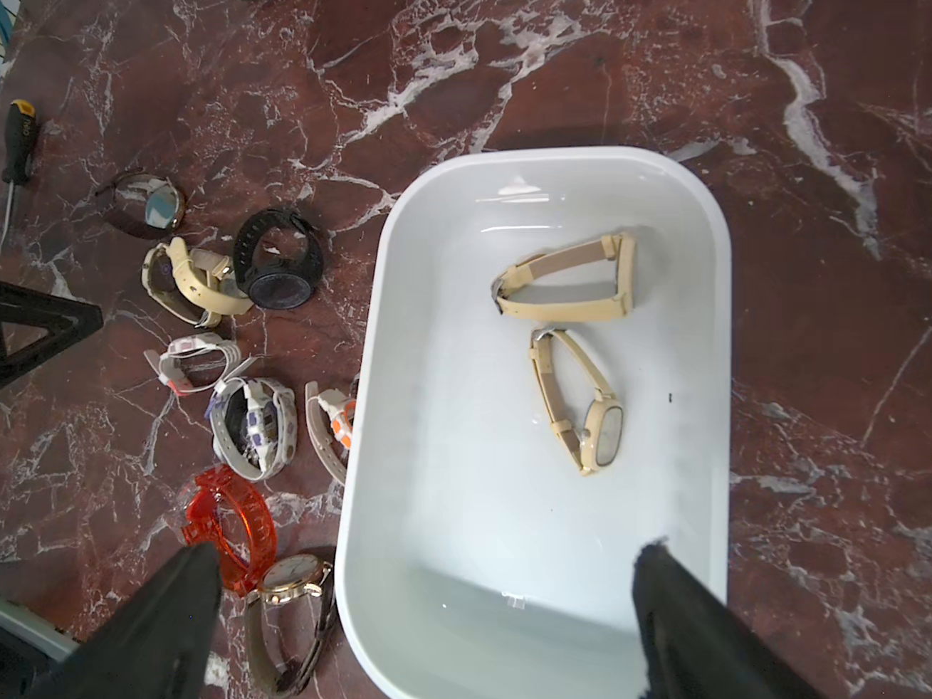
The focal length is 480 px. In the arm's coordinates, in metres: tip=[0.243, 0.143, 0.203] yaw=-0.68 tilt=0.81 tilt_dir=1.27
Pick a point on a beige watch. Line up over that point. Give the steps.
Beige watch: pixel (592, 448)
Where the gripper would land: (541, 487)
Error right in the image ≈ 0.029 m
Error up in the image ≈ 0.020 m
Image right, in the arm's axes = (cos(yaw), sin(yaw)) = (cos(-0.68), sin(-0.68)) = (0.778, -0.629)
Image up, in the arm's axes = (-sin(yaw), cos(yaw)) = (0.629, 0.778)
Move = error right * image right + error up * image up = 0.029 * (0.778, -0.629) + 0.020 * (0.629, 0.778) = (0.035, -0.003) m
Target = tip + move = (0.243, 0.143) + (0.035, -0.003) = (0.278, 0.140) m
Distance to move = sqrt(0.035^2 + (-0.003)^2) = 0.035 m
Already lined up (within 0.02 m)? 0.035 >= 0.02, so no
